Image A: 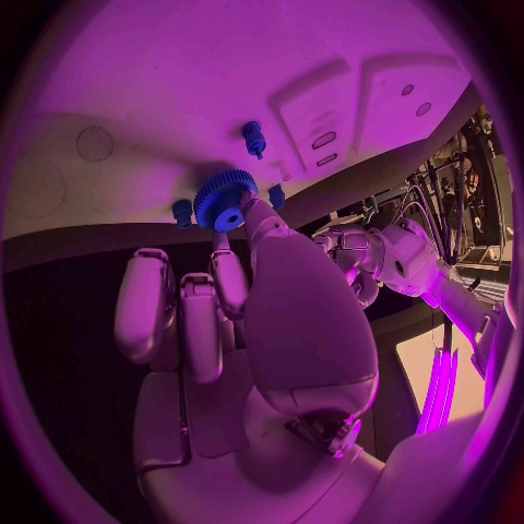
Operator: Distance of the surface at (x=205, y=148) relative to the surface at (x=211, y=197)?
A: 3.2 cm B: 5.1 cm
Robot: A: 3.2 cm
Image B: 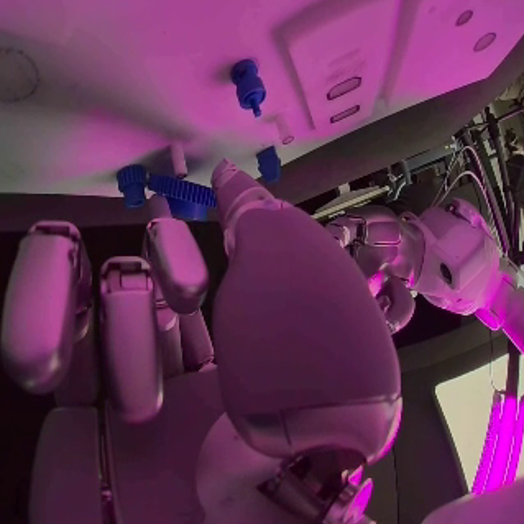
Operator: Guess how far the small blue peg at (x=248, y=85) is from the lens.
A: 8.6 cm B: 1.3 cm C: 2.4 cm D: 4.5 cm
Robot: A: 8.6 cm
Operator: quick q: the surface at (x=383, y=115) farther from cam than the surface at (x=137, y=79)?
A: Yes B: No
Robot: A: Yes
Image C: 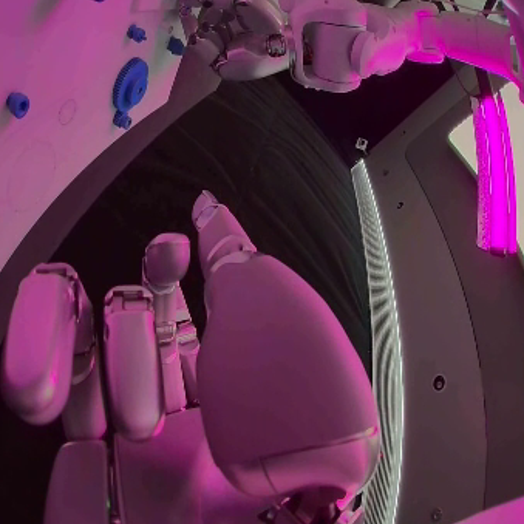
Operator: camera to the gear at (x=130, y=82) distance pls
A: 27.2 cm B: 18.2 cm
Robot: B: 18.2 cm
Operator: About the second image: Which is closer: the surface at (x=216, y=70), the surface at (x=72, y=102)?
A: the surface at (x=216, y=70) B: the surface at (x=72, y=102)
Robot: B: the surface at (x=72, y=102)
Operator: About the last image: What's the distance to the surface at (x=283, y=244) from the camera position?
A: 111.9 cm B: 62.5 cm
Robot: A: 111.9 cm
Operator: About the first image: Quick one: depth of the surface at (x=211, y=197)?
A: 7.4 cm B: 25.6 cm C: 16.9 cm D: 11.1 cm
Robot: D: 11.1 cm
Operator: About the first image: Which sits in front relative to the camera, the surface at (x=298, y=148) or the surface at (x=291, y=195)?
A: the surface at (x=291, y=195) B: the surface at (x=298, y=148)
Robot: B: the surface at (x=298, y=148)
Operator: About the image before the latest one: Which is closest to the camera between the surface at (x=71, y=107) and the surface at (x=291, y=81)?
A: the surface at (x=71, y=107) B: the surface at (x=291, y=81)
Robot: A: the surface at (x=71, y=107)
